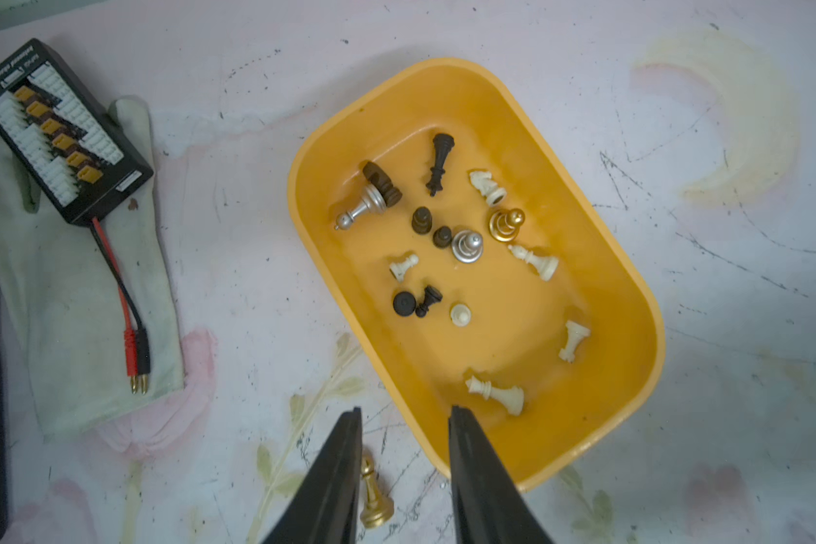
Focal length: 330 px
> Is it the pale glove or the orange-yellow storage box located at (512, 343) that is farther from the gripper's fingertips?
pale glove
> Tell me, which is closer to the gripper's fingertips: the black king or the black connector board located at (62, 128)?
black king
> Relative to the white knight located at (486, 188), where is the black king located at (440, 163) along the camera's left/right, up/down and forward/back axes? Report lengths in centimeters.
3.7 left / 1.9 up / 0.0 back
